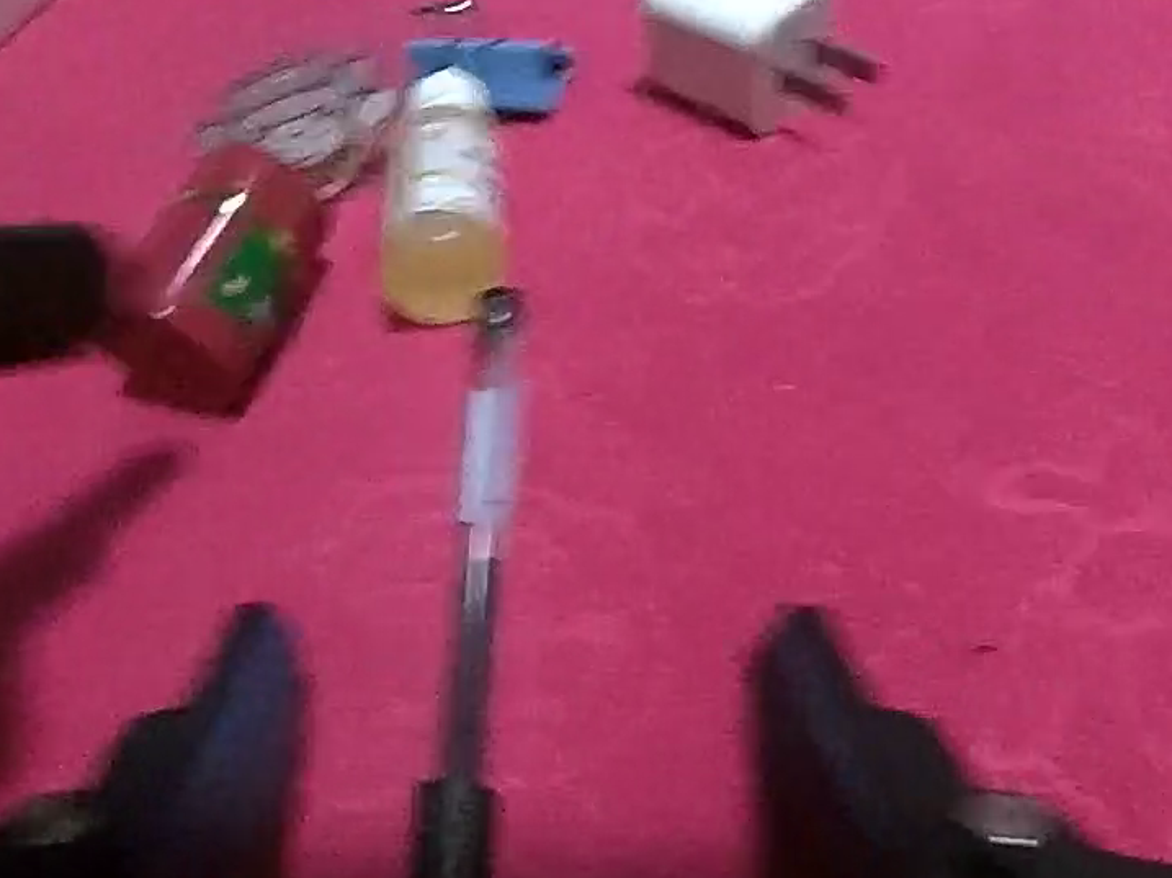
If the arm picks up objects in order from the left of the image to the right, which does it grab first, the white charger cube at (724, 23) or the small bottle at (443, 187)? the small bottle
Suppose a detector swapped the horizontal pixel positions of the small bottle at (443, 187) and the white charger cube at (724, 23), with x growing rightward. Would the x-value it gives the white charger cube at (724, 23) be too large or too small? too small
